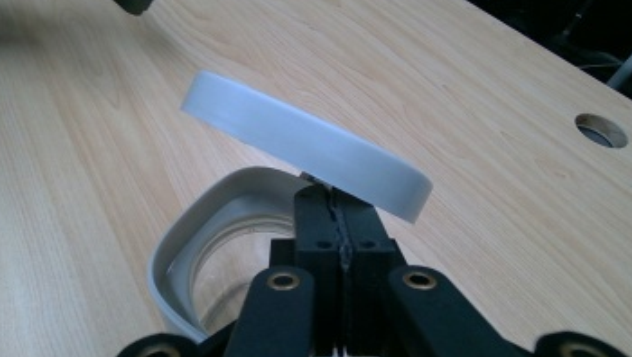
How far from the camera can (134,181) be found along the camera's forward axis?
0.275 metres

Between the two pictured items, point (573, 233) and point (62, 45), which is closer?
point (573, 233)

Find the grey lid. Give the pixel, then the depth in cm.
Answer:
[302,143], 9.1 cm

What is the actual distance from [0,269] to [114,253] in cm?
6.3

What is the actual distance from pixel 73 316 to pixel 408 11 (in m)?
0.485

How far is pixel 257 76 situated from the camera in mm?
375

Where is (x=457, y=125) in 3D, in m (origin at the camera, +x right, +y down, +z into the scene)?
(0.131, -0.049, 0.373)

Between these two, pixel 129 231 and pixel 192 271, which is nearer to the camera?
pixel 192 271

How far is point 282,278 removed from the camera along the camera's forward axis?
0.238 feet

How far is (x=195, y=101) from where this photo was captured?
104 millimetres

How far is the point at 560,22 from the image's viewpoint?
1.725 m

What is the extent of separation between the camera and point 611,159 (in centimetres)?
37.3

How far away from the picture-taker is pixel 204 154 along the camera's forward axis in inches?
11.90

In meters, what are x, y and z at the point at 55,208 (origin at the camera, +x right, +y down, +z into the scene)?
(-0.174, 0.020, 0.251)

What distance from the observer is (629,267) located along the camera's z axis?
295mm

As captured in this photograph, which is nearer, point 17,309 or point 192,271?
point 192,271

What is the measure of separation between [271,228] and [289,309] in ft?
0.394

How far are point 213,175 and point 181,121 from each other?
6.6 cm
